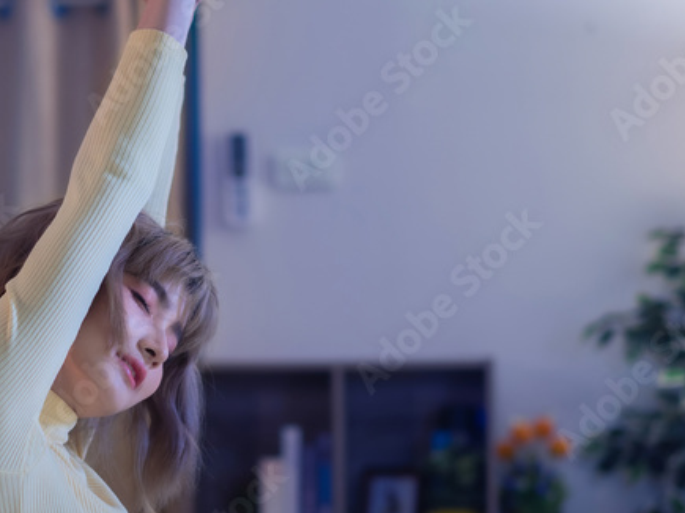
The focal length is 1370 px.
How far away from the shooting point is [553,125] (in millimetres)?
3424

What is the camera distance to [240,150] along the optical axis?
134 inches

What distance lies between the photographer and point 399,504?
316cm

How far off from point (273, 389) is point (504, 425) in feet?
1.88

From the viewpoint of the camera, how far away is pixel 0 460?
129 centimetres

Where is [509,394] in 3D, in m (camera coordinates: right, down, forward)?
(0.41, 0.34, 3.36)

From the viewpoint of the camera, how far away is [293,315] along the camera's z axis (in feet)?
11.2

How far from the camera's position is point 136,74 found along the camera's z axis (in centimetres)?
138

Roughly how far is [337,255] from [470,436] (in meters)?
0.57

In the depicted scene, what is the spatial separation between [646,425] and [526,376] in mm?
313

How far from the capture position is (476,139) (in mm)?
3432

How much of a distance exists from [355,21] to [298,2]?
150 millimetres

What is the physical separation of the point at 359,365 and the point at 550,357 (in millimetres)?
484

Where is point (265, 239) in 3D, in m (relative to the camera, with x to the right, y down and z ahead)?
(-0.19, -0.04, 3.43)

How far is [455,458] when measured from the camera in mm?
3097

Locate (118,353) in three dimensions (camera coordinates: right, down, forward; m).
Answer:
(-0.24, 0.10, 1.47)

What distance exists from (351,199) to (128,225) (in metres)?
2.11

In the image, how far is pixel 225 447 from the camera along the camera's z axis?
3287 mm
